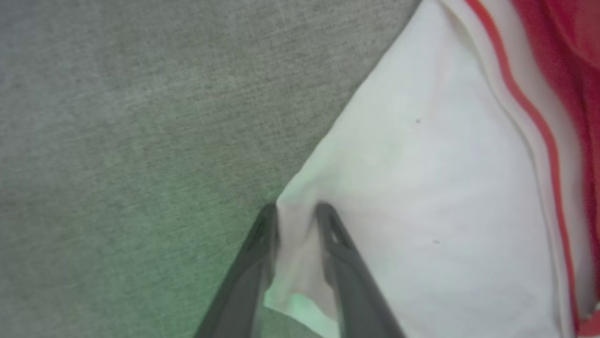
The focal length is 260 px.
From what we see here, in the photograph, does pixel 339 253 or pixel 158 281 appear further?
pixel 158 281

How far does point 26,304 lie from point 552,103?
0.225 meters

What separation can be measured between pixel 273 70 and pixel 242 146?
1.16 inches

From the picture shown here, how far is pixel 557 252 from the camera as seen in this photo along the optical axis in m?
0.099

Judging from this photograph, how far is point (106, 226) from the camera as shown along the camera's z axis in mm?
98

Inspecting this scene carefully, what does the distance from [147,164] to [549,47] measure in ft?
0.516

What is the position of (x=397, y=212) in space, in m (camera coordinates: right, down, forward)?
(0.036, 0.016, 0.095)

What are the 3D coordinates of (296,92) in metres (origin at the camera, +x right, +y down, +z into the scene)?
(-0.002, -0.028, 0.094)

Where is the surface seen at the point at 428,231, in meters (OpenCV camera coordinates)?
(0.048, 0.024, 0.097)

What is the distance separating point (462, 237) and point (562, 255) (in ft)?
0.147

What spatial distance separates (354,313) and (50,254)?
0.119 meters

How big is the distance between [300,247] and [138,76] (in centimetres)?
8.6

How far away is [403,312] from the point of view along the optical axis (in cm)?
10.1

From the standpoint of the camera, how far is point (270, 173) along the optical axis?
9.7 centimetres

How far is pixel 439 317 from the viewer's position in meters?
0.103

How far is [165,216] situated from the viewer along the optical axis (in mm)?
97

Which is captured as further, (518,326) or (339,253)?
(518,326)

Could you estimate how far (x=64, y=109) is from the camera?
0.093 metres

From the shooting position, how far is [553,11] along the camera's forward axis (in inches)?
3.50

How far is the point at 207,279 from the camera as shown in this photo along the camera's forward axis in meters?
0.101
